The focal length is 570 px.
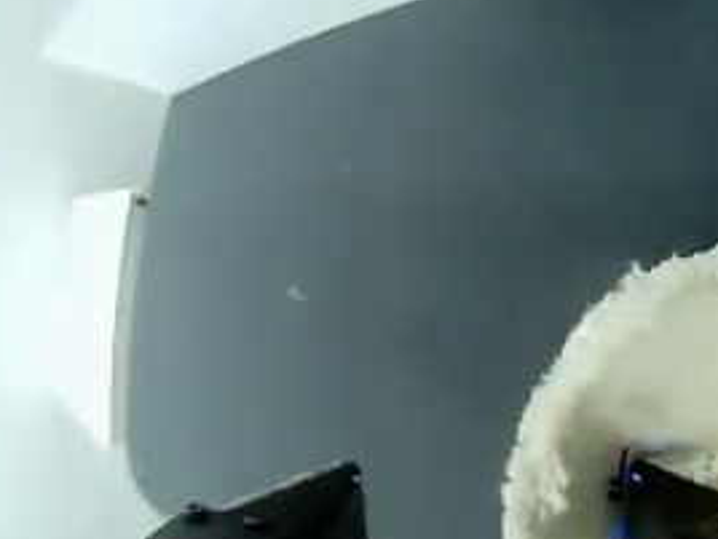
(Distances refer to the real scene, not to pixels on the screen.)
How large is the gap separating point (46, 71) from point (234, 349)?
1.154m

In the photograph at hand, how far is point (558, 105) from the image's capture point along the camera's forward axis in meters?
0.223

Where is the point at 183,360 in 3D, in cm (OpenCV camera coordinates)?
(-14.1, 7.0, 42.9)

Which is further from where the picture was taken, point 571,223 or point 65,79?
point 65,79

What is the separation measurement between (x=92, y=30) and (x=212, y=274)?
209 mm

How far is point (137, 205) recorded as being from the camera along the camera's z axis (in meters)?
0.963

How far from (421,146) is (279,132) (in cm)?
12.8

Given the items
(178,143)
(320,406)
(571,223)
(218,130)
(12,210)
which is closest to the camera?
(571,223)

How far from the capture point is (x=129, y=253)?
947mm

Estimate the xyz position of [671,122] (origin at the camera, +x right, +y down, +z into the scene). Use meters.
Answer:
(0.116, -0.057, 0.186)

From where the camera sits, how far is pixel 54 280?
1231mm

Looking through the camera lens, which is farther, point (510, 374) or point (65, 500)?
point (65, 500)

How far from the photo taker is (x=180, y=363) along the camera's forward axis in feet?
1.414

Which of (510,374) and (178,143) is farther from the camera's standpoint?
(178,143)

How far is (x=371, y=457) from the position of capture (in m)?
0.275

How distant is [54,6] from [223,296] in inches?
46.72

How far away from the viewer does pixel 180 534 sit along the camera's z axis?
7.8 centimetres

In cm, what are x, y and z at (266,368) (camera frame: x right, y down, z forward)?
(-5.8, 6.0, 34.5)

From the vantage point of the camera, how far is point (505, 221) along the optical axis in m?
0.235

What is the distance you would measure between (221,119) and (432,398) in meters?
0.289

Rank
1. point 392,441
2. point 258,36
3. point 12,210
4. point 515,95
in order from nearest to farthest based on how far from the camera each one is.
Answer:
point 515,95 < point 392,441 < point 258,36 < point 12,210

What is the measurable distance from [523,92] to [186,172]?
31.6 cm

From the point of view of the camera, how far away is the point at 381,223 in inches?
11.29
